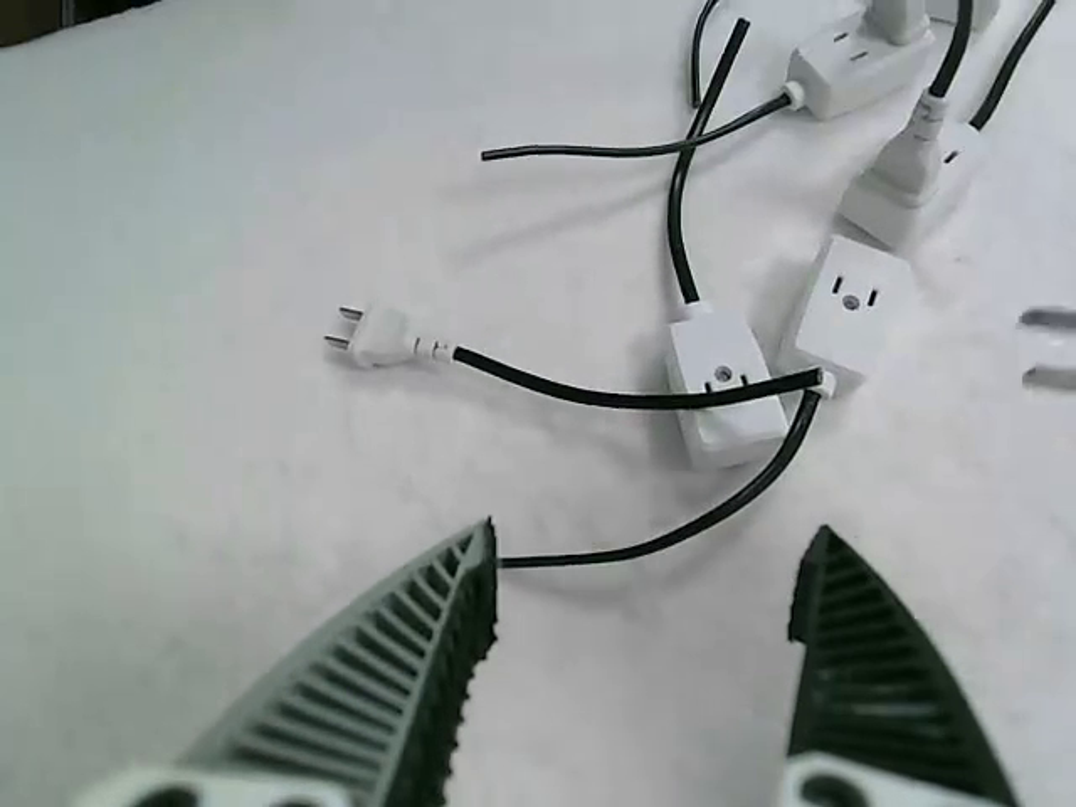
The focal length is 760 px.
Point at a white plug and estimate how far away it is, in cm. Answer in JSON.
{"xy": [853, 301], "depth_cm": 23.3}
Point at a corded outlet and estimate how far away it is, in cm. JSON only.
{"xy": [846, 68], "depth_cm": 26.2}
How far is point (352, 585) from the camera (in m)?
0.230
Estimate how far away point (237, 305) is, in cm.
26.0
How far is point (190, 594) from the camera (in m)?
0.233
